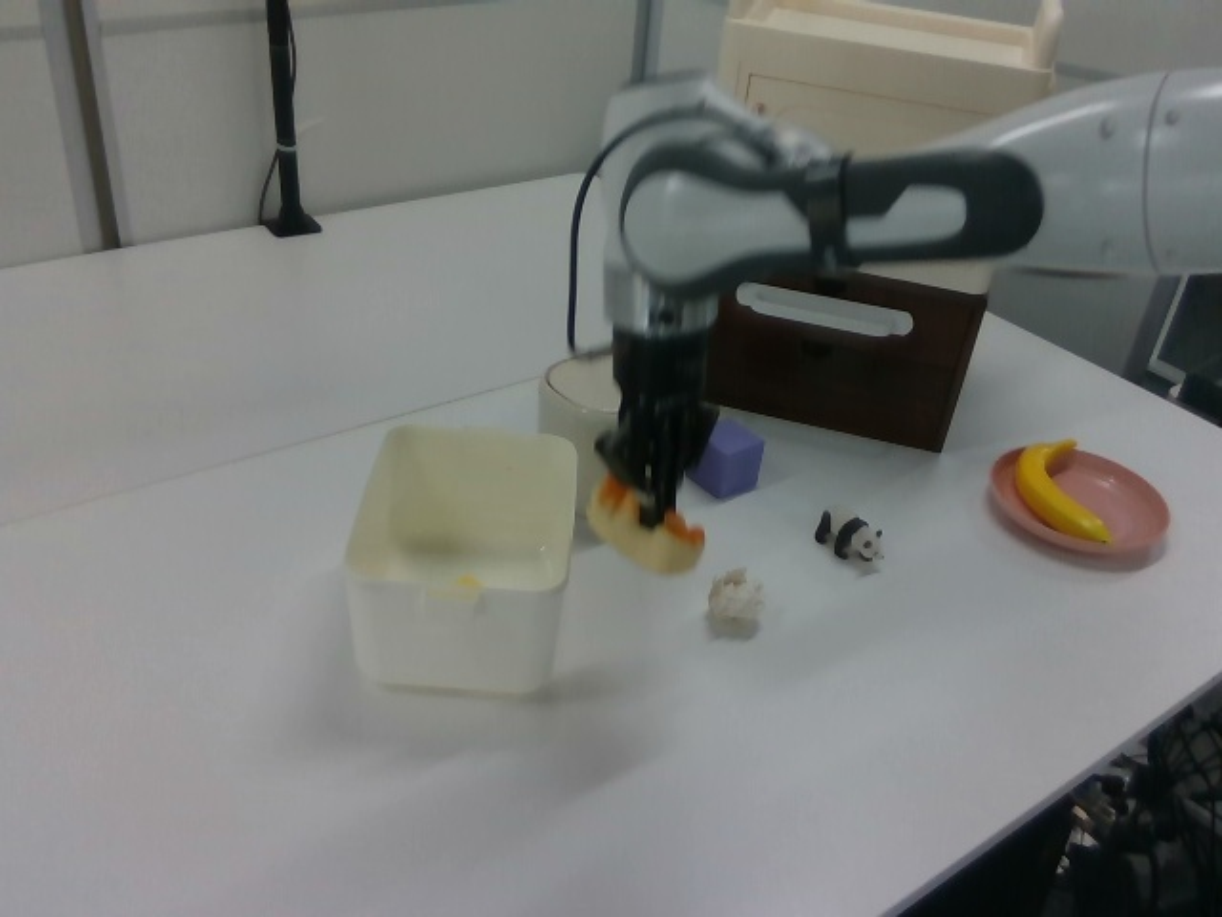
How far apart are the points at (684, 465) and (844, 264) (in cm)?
31.2
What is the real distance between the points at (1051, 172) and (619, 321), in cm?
33.9
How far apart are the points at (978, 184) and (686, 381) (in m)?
0.307
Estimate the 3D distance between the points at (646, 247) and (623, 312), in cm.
14.3
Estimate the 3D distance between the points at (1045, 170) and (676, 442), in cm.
38.9
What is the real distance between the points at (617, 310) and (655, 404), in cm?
8.2
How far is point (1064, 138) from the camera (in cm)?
61.7
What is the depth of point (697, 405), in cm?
94.1
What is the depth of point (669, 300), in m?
0.752
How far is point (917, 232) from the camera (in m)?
0.641
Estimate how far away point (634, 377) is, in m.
0.880
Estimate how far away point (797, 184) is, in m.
0.666
